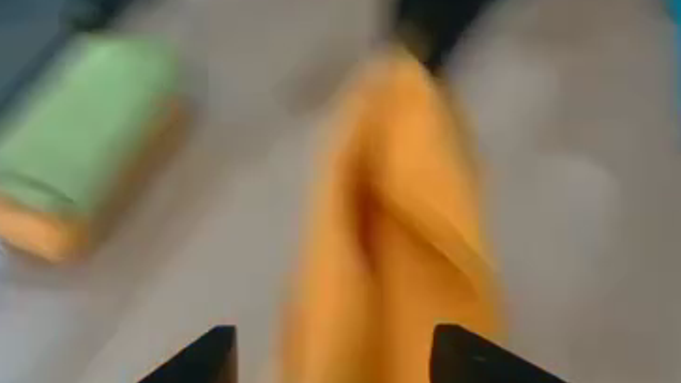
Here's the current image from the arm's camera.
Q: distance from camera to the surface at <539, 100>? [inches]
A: Close to 16.6 in.
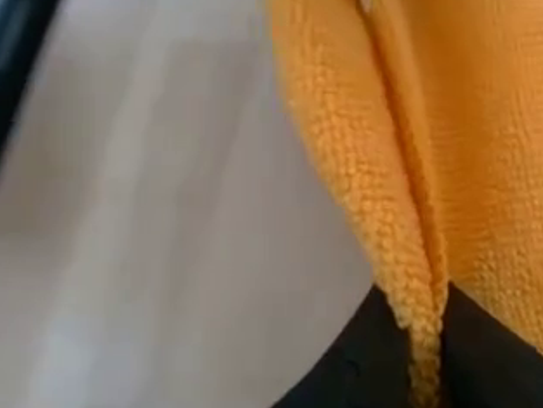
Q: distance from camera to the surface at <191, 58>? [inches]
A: Close to 7.1 in.
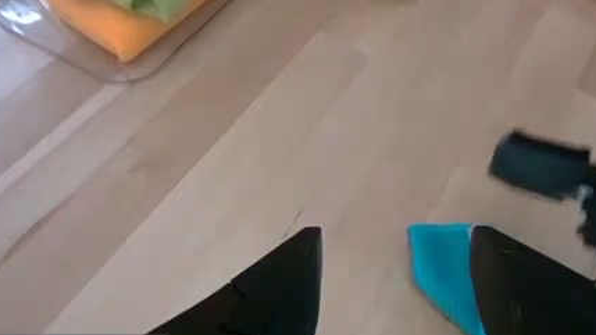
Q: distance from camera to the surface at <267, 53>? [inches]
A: Close to 13.4 in.
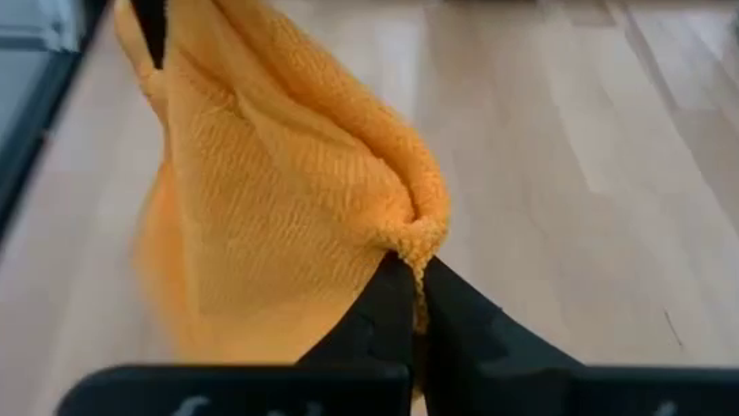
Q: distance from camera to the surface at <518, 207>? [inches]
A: Close to 11.9 in.
